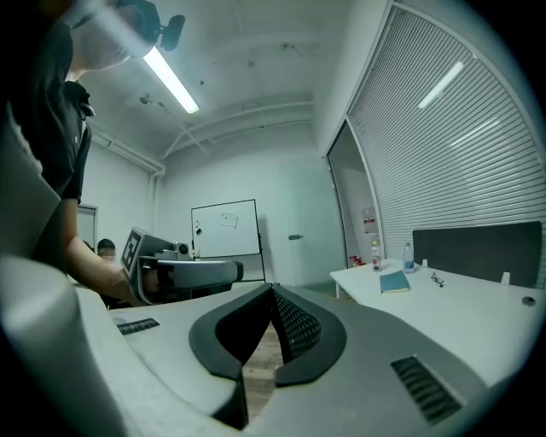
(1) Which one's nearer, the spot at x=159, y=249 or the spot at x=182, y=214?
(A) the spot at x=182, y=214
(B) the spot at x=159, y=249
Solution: (B) the spot at x=159, y=249
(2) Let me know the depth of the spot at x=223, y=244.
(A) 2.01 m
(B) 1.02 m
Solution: (A) 2.01 m
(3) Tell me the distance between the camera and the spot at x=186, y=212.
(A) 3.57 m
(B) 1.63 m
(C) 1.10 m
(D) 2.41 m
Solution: (D) 2.41 m
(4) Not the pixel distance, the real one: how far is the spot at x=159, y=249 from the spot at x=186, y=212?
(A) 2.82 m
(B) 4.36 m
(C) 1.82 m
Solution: (A) 2.82 m
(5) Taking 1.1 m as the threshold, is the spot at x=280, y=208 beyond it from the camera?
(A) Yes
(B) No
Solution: (A) Yes
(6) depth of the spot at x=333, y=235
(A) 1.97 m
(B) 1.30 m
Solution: (A) 1.97 m
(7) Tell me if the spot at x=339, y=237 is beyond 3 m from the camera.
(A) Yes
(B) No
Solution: (B) No
